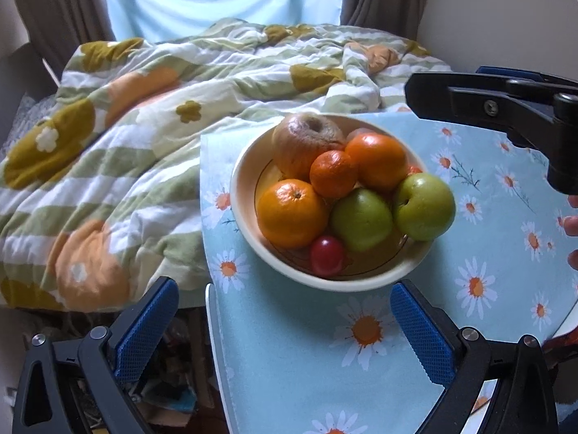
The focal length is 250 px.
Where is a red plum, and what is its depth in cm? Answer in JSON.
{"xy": [327, 255], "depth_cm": 18.2}
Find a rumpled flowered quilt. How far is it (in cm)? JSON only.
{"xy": [123, 141], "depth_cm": 50.2}
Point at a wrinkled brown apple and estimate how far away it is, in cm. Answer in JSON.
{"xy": [305, 143], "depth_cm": 20.4}
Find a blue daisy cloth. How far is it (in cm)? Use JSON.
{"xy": [328, 366], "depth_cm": 17.0}
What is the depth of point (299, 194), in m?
0.190
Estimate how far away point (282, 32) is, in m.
0.902
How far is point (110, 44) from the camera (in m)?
0.607
